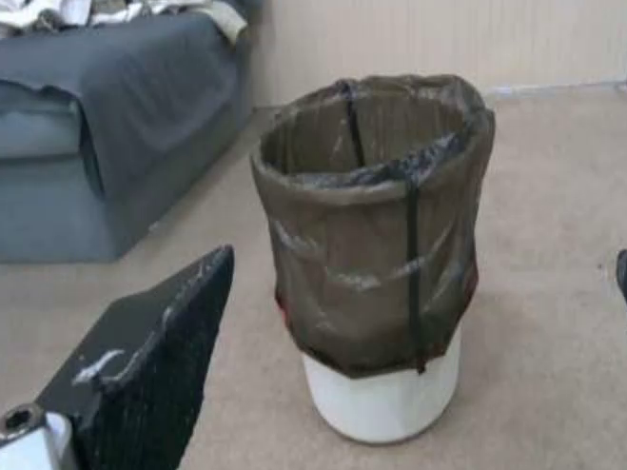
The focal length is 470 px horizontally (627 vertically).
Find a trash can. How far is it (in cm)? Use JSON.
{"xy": [374, 300], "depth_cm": 43.3}
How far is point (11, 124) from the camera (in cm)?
76.3
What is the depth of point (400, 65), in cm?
143.0
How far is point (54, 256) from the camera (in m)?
0.884
